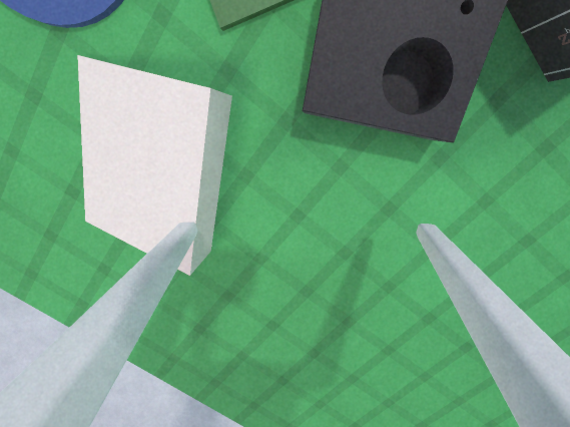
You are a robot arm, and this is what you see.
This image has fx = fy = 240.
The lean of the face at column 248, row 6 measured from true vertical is 90°.
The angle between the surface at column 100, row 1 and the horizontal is 0°.
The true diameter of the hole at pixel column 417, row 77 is 3.1 cm.
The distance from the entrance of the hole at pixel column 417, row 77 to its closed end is 2.0 cm.
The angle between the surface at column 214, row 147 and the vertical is 0°.
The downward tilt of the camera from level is 69°.
